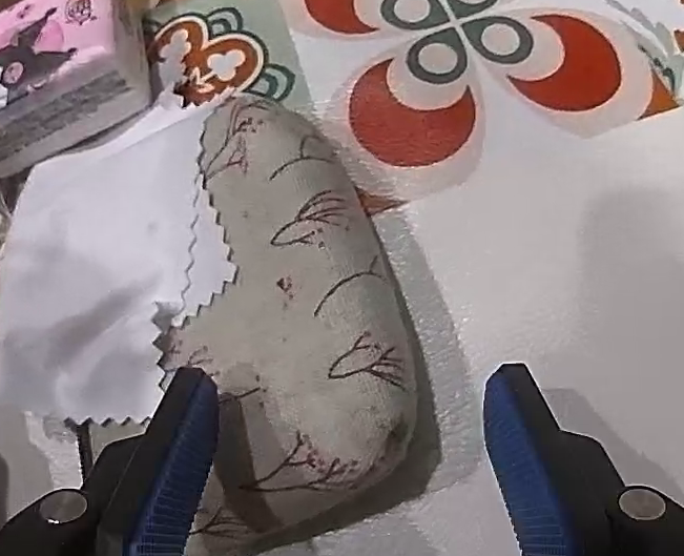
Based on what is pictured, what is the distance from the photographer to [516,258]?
143 millimetres

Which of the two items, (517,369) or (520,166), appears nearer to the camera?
(517,369)

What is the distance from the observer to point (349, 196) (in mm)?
130

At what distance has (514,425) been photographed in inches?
4.08

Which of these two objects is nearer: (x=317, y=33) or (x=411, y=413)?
(x=411, y=413)

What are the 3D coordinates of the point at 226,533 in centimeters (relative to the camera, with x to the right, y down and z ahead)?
(-2.3, 5.1, 12.2)

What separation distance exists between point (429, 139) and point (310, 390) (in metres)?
0.074

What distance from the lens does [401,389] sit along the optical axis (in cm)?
11.3

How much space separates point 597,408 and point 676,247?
0.139 feet

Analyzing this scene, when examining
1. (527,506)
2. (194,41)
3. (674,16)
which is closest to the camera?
(527,506)

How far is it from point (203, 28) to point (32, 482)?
13.7 cm

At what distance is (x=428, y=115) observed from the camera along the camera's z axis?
0.521 ft

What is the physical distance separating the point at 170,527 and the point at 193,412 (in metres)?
0.023

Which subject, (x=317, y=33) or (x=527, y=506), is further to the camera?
(x=317, y=33)

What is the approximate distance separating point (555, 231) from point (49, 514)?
0.386 feet

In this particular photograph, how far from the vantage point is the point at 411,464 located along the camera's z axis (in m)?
0.132

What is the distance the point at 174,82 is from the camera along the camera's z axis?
17.5 cm

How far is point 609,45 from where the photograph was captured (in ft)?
0.515

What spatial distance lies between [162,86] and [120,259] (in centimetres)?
5.9

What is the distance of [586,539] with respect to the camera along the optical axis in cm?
7.5

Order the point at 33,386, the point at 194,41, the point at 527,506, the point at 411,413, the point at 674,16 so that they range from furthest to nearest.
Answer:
1. the point at 194,41
2. the point at 674,16
3. the point at 33,386
4. the point at 411,413
5. the point at 527,506

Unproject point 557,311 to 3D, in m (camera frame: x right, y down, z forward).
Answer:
(0.047, 0.008, 0.137)

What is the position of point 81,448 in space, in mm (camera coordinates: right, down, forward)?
(-61, 41, 140)
